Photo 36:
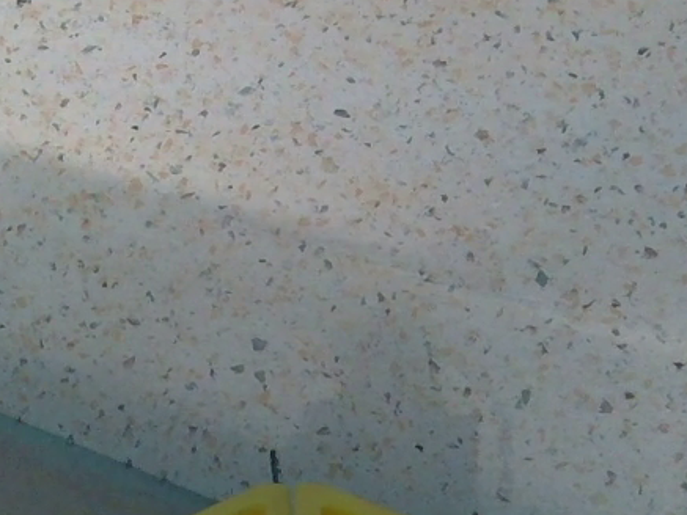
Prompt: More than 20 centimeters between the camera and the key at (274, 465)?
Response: No.

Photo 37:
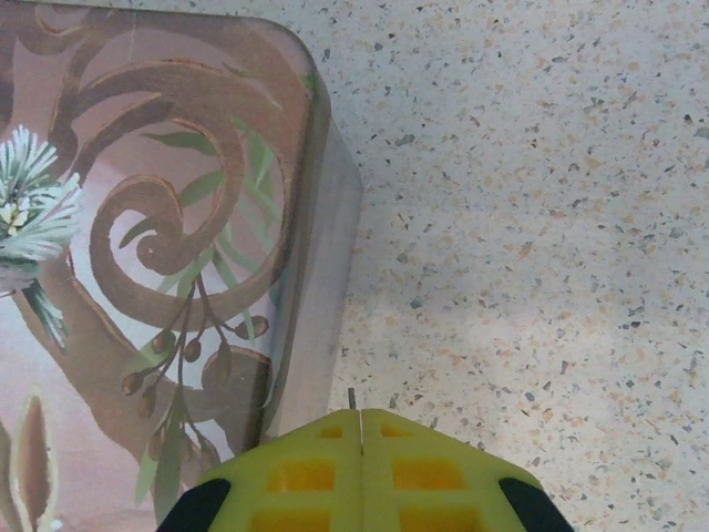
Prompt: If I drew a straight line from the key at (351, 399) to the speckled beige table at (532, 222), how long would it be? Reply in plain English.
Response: The distance is about 9 centimeters.

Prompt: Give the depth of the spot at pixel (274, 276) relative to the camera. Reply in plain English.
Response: Maybe 8 centimeters.

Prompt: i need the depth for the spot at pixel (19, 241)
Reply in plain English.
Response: The depth is 9 centimeters.

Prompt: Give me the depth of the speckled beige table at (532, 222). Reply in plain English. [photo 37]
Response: It's about 15 centimeters away.

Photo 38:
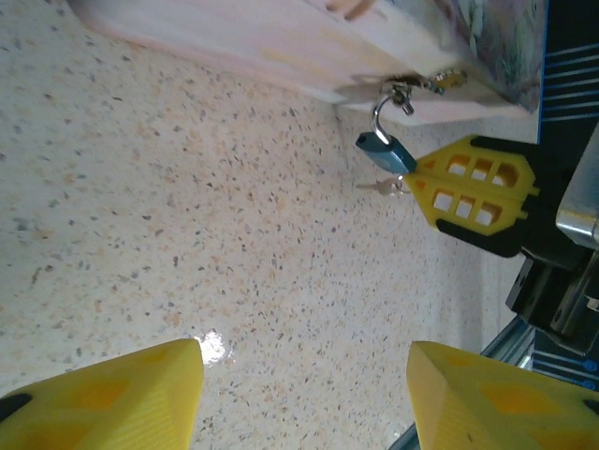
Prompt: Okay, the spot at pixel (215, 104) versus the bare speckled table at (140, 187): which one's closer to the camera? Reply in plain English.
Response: Looks like the bare speckled table at (140, 187).

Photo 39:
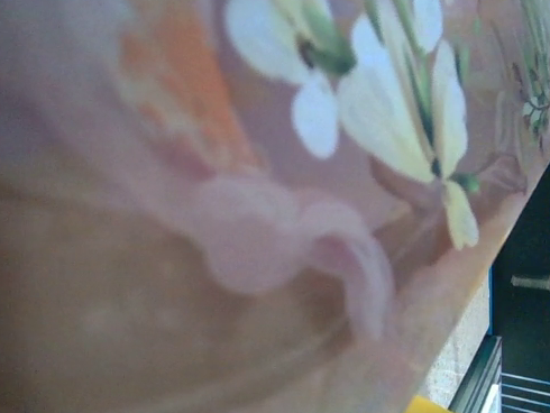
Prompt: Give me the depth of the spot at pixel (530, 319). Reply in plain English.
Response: Approximately 60 centimeters.

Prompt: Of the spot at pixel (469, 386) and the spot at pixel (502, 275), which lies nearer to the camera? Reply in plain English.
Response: The nearer one is the spot at pixel (469, 386).

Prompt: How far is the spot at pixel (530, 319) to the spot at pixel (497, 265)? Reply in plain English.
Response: Around 9 centimeters.

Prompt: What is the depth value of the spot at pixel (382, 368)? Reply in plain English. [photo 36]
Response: 17 centimeters.

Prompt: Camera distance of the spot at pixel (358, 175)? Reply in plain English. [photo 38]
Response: Its depth is about 24 centimeters.

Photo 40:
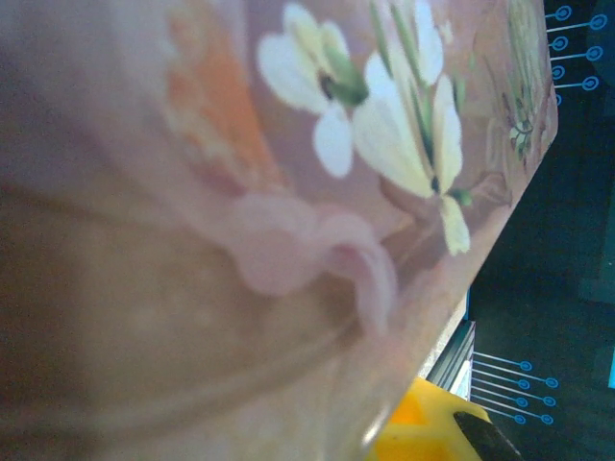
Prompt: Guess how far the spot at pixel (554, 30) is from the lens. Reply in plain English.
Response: It's about 50 centimeters away.

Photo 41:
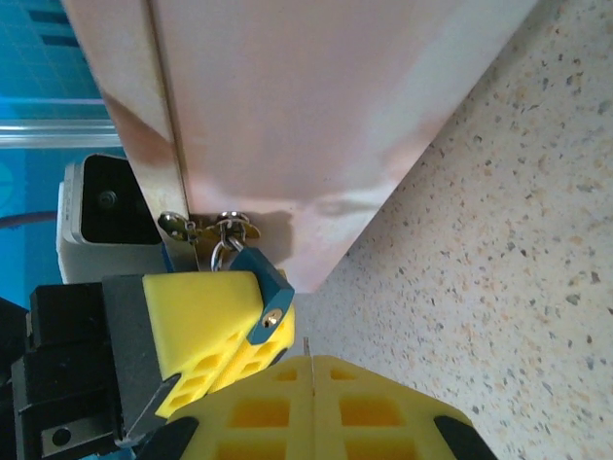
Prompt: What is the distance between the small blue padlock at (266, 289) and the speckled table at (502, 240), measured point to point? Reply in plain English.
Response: They're about 9 centimeters apart.

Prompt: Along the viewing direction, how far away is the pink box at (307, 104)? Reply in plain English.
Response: 9 centimeters or so.

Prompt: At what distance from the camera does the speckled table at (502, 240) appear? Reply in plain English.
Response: About 14 centimeters.

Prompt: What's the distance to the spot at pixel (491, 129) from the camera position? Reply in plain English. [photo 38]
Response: About 43 centimeters from the camera.

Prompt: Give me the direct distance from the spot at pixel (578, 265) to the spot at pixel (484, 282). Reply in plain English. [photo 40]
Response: Somewhere around 14 centimeters.

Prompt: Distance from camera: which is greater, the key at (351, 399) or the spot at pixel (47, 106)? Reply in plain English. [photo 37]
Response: It's the key at (351, 399).

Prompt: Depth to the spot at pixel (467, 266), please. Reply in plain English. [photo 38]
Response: I'd say 40 centimeters.

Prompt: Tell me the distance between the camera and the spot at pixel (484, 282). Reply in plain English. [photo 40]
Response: Approximately 64 centimeters.

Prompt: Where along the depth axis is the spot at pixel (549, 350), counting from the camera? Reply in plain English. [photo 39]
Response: I'd estimate 59 centimeters.

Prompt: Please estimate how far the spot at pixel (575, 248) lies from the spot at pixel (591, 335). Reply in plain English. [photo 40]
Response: Best guess: 14 centimeters.

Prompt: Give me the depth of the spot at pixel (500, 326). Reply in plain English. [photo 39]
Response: That's 63 centimeters.

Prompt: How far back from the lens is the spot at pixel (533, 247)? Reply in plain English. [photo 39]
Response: About 58 centimeters.

